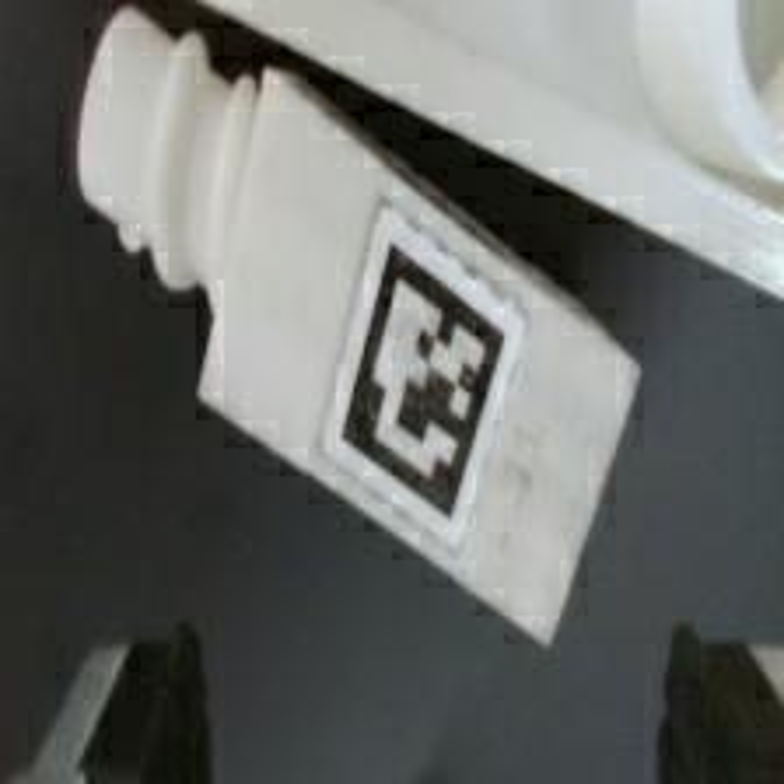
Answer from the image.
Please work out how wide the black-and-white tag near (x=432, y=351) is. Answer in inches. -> About 1.0 inches
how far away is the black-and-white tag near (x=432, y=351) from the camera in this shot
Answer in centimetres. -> About 8.7 centimetres
